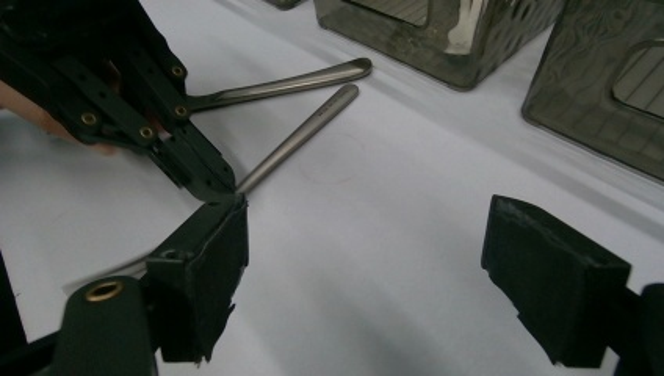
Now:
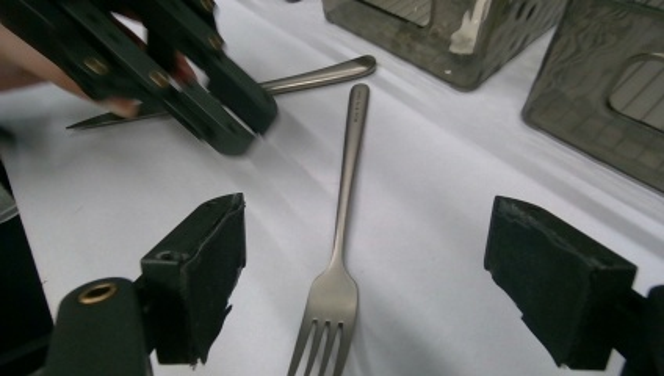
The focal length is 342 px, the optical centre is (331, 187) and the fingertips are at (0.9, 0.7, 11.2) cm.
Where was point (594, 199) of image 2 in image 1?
[601, 193]
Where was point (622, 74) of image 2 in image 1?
[626, 63]
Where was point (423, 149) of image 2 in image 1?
[423, 148]
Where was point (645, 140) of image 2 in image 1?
[650, 130]
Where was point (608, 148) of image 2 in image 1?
[611, 141]
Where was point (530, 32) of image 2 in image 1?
[523, 33]
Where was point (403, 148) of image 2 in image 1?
[402, 147]
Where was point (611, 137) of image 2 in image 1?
[614, 129]
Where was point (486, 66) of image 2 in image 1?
[483, 66]
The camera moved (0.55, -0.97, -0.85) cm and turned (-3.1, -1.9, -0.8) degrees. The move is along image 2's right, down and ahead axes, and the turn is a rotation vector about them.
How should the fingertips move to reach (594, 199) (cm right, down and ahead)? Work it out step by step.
Same point in image 1: (601, 193)
Lens distortion: small
With the camera's turn undone = (601, 193) rotated by (3.1, 1.9, 0.8) degrees = (620, 178)
Shift in x = 620 - 594 = 26 px
Pixels from centre = 620 - 331 = 289 px
Depth = (focal length * move right - pixels from centre * move ahead) / shift = (342 * 0.55 - 289 * (-0.85)) / 26 = (188.1 - (-245.65)) / 26 = 433.75 / 26 = 16.7 cm
Right of the camera ≈ 13.0 cm
Down from the camera ≈ 0.6 cm
From the fingertips = (right, down, depth) - fingertips = (13.0, 0.6, 16.7) - (0.9, 0.7, 11.2) = (12.1, -0.1, 5.5) cm
If I closed now, would that point be between the fingertips? no
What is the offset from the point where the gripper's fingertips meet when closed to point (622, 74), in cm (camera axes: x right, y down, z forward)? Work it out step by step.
Same point in image 1: (626, 63)
Lens distortion: small
With the camera's turn undone = (626, 63) rotated by (3.1, 1.9, 0.8) degrees = (655, 42)
Shift in x = 655 - 622 = 33 px
Pixels from centre = 655 - 331 = 324 px
Depth = (focal length * move right - pixels from centre * move ahead) / shift = (342 * 0.55 - 324 * (-0.85)) / 33 = (188.1 - (-275.4)) / 33 = 463.5 / 33 = 14.0 cm
Right of the camera = (x - centre x) * depth / focal length = (622 - 331) * 14.0 / 342 = 11.9 cm
Down from the camera = (y - centre y) * depth / focal length = (74 - 187) * 14.0 / 342 = -4.6 cm
From the fingertips = (right, down, depth) - fingertips = (11.9, -4.6, 14.0) - (0.9, 0.7, 11.2) = (11.0, -5.3, 2.8) cm
If I closed now, would that point be between the fingertips? no
